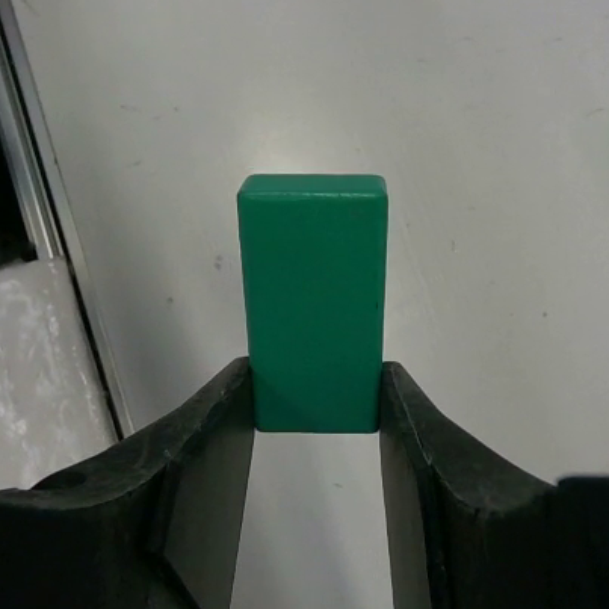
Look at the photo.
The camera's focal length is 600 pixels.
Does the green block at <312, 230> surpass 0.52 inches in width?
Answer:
yes
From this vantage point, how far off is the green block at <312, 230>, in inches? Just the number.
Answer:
4.7
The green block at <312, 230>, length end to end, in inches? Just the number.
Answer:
2.3
